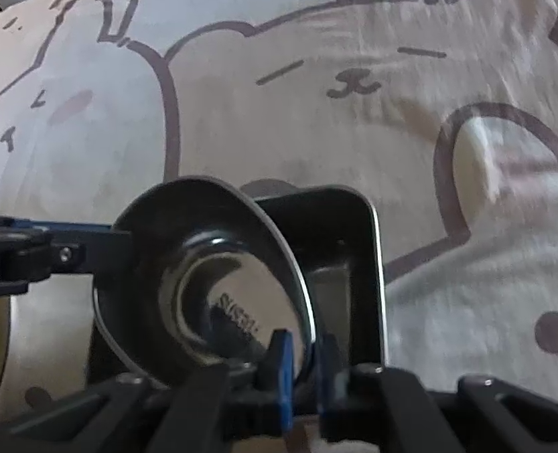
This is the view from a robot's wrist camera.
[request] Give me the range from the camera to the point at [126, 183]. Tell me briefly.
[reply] Somewhere near 34.4 centimeters.
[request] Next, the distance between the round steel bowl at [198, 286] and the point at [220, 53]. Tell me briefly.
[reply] About 24.4 centimeters, straight-line.
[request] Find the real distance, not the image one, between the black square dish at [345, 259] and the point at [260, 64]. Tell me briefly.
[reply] That's roughly 20.4 centimeters.
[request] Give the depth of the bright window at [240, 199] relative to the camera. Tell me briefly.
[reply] I can't see the bright window here.
